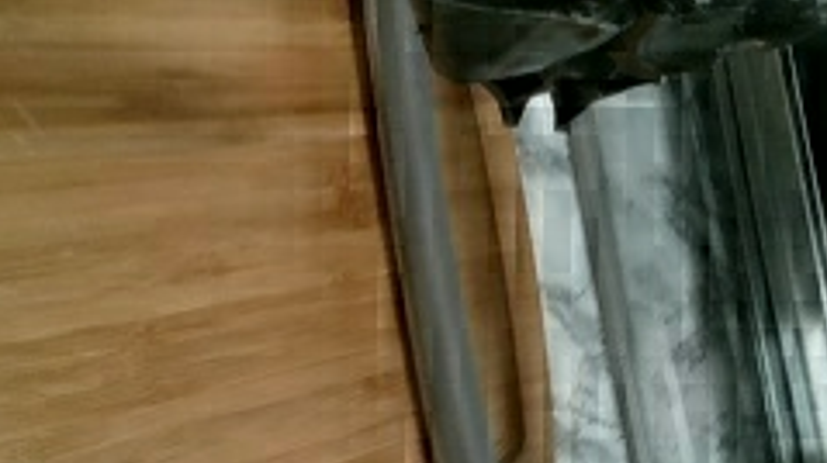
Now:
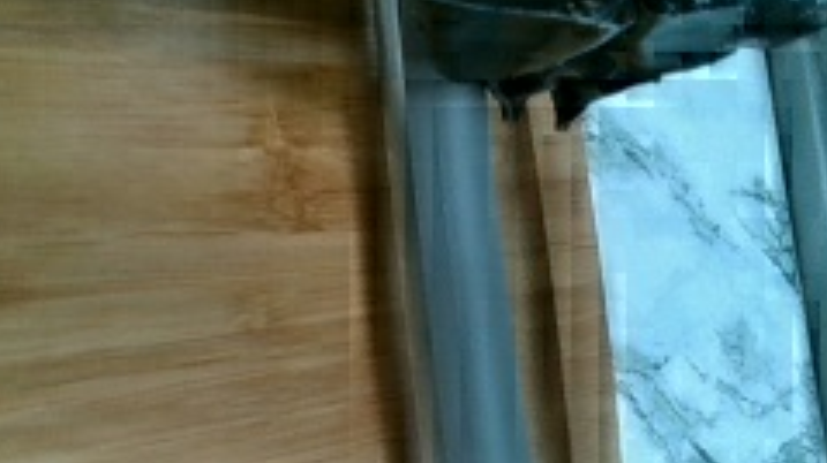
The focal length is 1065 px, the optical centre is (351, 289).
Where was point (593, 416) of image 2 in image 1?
[528, 325]
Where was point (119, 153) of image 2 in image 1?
[266, 195]
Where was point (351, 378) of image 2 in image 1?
[387, 306]
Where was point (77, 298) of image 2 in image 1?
[252, 270]
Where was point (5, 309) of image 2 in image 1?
[221, 276]
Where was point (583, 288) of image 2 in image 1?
[522, 251]
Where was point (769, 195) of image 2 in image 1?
[664, 178]
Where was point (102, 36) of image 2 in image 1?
[255, 136]
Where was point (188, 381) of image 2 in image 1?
[306, 309]
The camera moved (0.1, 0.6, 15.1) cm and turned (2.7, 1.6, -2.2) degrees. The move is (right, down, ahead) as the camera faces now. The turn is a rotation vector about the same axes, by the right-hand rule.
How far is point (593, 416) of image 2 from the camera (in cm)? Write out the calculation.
Match in image 1: (528, 325)
Lens distortion: small
Corrected for the turn = (528, 325) rotated by (-2.7, -1.6, 2.2) degrees = (496, 381)
Parallax in x = 496 - 593 = -97 px
Pixels from centre = 496 - 351 = 145 px
Depth = (focal length * move right - pixels from centre * move ahead) / parallax = (1065 * 0.1 - 145 * 15.1) / (-97) = (106.5 - 2189.5) / (-97) = -2083 / (-97) = 21.5 cm
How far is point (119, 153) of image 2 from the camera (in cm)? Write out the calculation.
Match in image 1: (266, 195)
Lens distortion: small
Corrected for the turn = (266, 195) rotated by (-2.7, -1.6, 2.2) degrees = (239, 241)
Parallax in x = 239 - 119 = 120 px
Pixels from centre = 239 - 351 = -112 px
Depth = (focal length * move right - pixels from centre * move ahead) / parallax = (1065 * 0.1 - (-112) * 15.1) / 120 = (106.5 - (-1691.2)) / 120 = 1797.7 / 120 = 15.0 cm
